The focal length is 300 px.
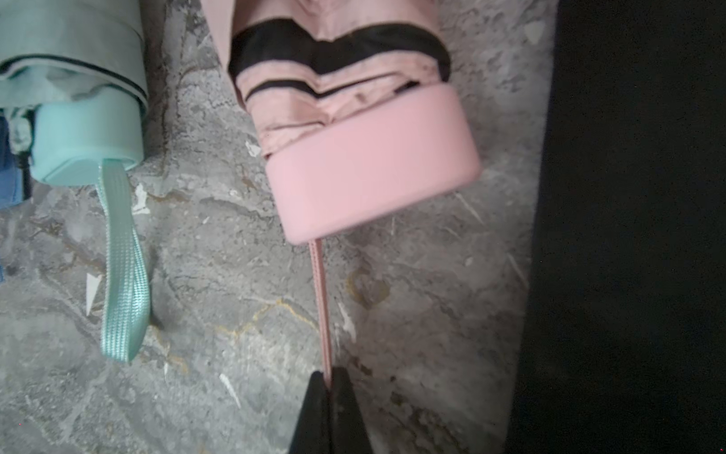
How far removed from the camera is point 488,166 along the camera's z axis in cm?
9.4

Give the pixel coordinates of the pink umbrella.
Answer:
(371, 174)

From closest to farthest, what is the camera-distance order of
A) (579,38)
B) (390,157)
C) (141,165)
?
(390,157) → (579,38) → (141,165)

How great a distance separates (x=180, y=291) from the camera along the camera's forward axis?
12.0 centimetres

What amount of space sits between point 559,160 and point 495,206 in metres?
0.02

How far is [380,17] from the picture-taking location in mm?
63

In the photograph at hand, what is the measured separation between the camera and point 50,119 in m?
0.09

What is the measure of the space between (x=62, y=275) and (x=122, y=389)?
0.06 meters

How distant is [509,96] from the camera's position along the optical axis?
0.09 meters

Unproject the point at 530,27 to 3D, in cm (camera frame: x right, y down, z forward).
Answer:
(4.8, -5.5, 9.2)

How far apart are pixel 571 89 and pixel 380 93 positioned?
5.7cm

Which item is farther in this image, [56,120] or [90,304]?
[90,304]

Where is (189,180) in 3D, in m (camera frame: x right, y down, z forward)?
(-0.073, -0.018, 0.118)

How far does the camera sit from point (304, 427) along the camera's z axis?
72mm

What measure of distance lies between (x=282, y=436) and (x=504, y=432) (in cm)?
7.4

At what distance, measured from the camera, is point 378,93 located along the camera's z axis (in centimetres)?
6.3

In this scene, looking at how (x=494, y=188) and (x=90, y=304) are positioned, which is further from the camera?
(x=90, y=304)

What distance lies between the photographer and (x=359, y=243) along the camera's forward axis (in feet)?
0.34
